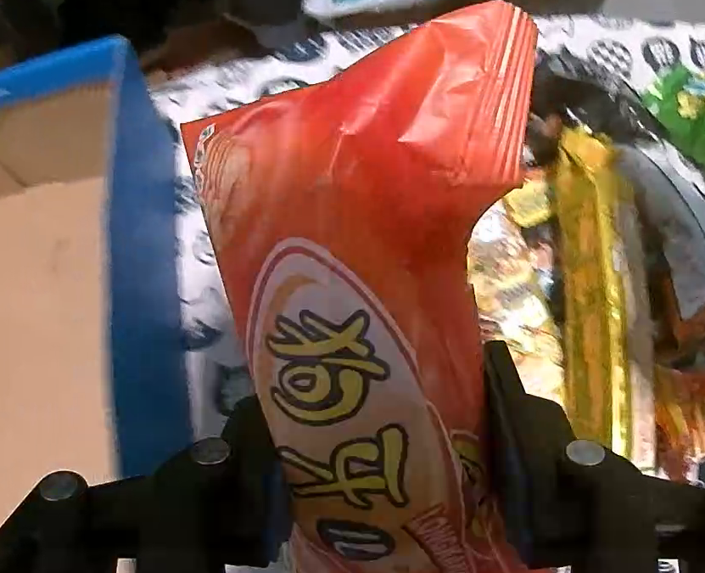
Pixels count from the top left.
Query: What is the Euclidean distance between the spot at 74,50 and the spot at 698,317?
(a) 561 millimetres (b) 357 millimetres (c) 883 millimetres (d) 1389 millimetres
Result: b
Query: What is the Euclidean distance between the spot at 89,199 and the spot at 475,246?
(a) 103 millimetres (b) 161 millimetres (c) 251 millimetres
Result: c
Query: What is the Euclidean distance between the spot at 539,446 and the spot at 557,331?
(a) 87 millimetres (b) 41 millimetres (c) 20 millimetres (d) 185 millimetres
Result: d
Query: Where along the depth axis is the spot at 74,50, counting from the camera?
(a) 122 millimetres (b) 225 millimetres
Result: b
